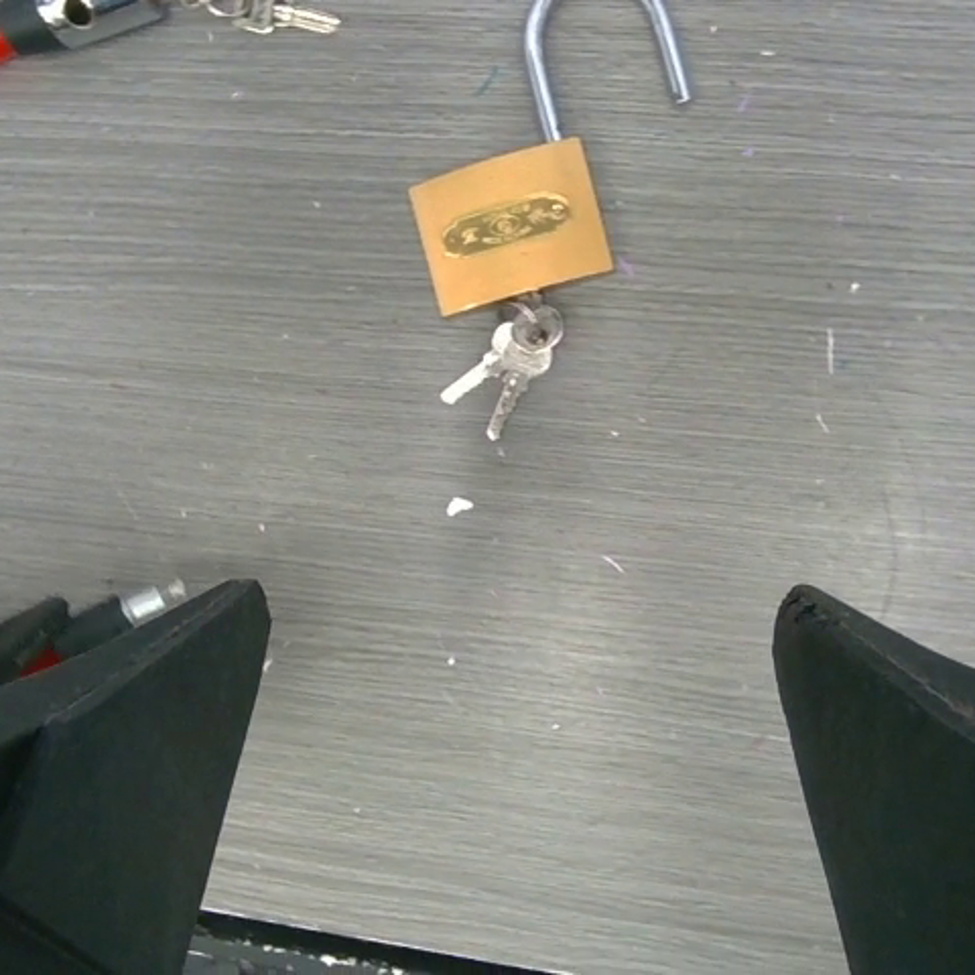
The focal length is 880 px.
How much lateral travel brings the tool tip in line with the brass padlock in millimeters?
left 5 mm

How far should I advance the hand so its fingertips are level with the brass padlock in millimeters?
202 mm

